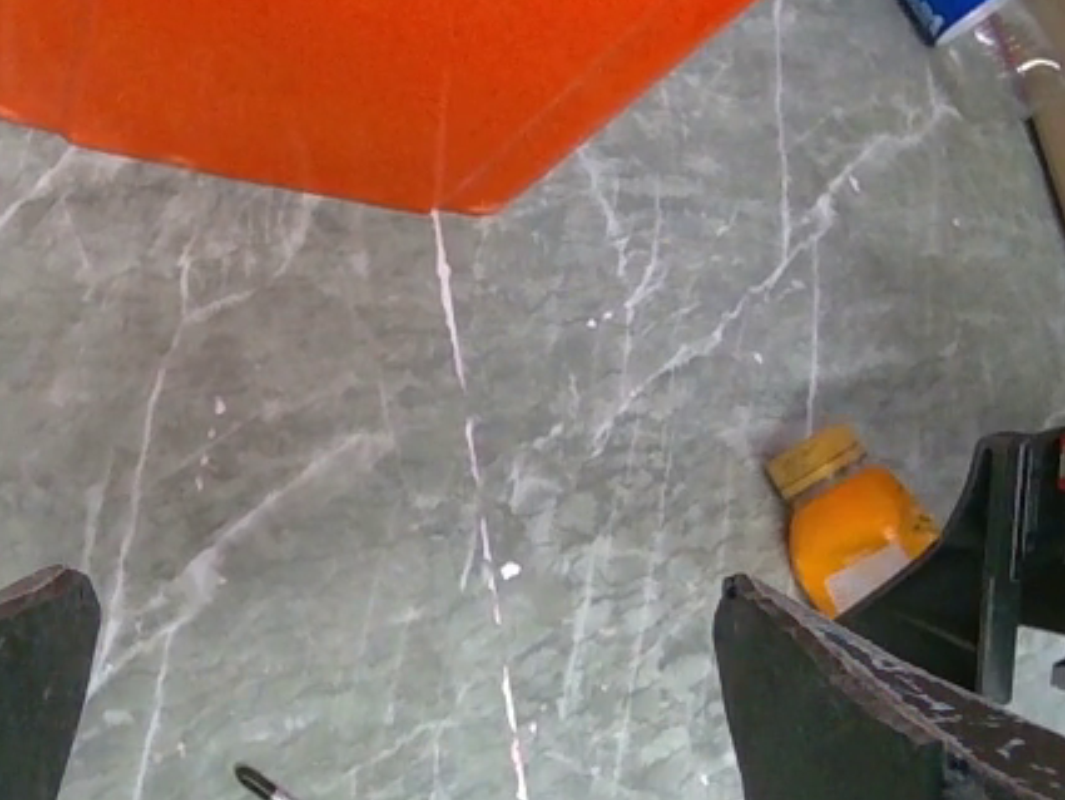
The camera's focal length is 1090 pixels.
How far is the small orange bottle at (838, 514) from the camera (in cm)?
46.7
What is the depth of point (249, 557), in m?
0.383
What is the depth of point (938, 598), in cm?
40.2
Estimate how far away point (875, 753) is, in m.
0.094
